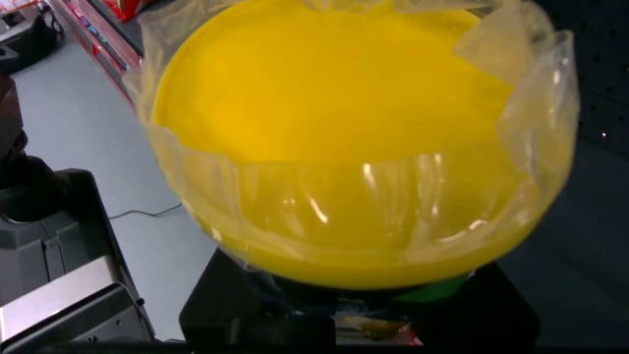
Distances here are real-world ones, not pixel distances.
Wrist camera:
1. Now find how far point (194, 275) is from point (585, 170).
1.28 m
2. please estimate depth for point (62, 99)
2.04 m
3. Which sits in front relative to the camera, point (60, 333) or point (546, 224)?
Point (546, 224)
4. Given 0.52 m, is point (194, 275) nearer the camera than that? Write 1 for yes and 0 for no.
0
